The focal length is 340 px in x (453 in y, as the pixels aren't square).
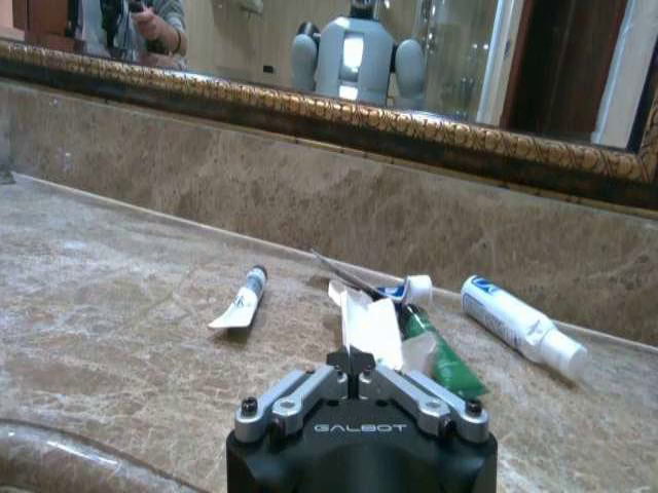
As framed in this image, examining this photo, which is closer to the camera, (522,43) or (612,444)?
(612,444)

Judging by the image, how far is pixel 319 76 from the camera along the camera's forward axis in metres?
1.208

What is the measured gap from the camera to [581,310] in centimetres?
44.7

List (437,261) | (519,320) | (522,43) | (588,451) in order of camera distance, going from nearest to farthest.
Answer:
1. (588,451)
2. (519,320)
3. (437,261)
4. (522,43)

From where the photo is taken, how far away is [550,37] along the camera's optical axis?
3.864ft

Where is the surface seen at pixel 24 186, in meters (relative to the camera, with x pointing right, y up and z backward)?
(-0.523, 0.087, -0.571)

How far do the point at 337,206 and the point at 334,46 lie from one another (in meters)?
0.813

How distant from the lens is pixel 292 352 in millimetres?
283

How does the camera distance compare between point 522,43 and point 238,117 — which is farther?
point 522,43

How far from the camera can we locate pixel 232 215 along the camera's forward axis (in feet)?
1.767

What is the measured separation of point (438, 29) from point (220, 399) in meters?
2.145

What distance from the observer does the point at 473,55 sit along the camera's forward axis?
6.251 ft

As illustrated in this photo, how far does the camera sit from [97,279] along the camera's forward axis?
1.104ft

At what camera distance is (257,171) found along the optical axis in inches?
20.54

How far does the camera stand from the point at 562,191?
1.426 feet

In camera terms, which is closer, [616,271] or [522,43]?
[616,271]

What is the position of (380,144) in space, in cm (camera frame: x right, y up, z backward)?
(7.1, 11.6, -47.4)

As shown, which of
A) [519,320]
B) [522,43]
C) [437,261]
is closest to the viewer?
[519,320]

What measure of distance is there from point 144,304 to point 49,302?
73 millimetres

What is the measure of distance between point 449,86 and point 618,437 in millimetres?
1966

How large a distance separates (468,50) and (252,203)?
6.074 feet

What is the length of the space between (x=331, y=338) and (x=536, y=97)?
1264mm

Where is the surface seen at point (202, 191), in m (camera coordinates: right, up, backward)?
(-0.209, 0.076, -0.545)
